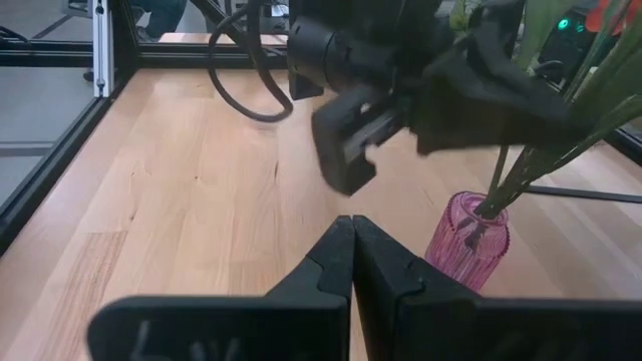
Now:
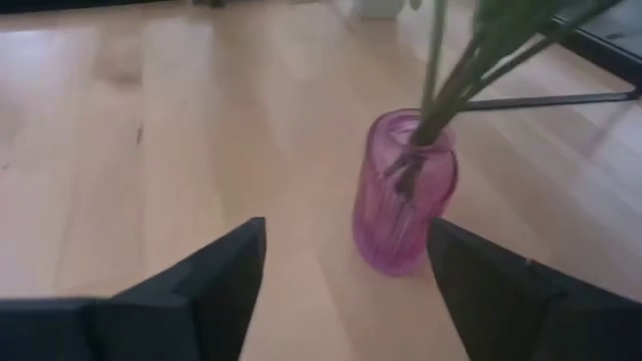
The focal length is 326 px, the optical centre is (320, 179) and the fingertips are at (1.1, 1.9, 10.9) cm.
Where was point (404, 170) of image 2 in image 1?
[472, 230]
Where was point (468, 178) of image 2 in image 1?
[516, 247]
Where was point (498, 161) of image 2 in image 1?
[542, 237]
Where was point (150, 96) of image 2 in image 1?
[282, 147]
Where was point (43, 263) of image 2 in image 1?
[222, 243]
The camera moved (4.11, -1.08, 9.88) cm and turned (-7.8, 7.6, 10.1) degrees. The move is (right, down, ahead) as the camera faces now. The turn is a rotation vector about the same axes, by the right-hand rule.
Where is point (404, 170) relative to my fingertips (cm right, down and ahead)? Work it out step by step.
In image 1: (472, 230)
Lens distortion: small, but the point shifts too little to triangulate reliably
Estimated depth ~ 14.6 cm
Right of the camera = (x - centre x) * depth / focal length = (404 - 320) * 14.6 / 326 = 3.8 cm
Down from the camera = (y - centre y) * depth / focal length = (170 - 179) * 14.6 / 326 = -0.4 cm
From the fingertips = (right, down, depth) - fingertips = (3.8, -0.4, 14.6) - (1.1, 1.9, 10.9) = (2.7, -2.3, 3.7) cm
Between the fingers? no
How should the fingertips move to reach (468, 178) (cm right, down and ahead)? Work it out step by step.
In image 1: (516, 247)
Lens distortion: small
Without the rotation = (516, 247) rotated by (7.8, -7.6, -10.1) degrees = (464, 170)
Parallax in y = 170 - 178 = -8 px, too small to triangulate
Estimated depth ~ 24.2 cm
Right of the camera = (x - centre x) * depth / focal length = (468 - 320) * 24.2 / 326 = 11.0 cm
Down from the camera = (y - centre y) * depth / focal length = (178 - 179) * 24.2 / 326 = -0.1 cm
From the fingertips = (right, down, depth) - fingertips = (11.0, -0.1, 24.2) - (1.1, 1.9, 10.9) = (9.9, -2.0, 13.3) cm
Between the fingers? no
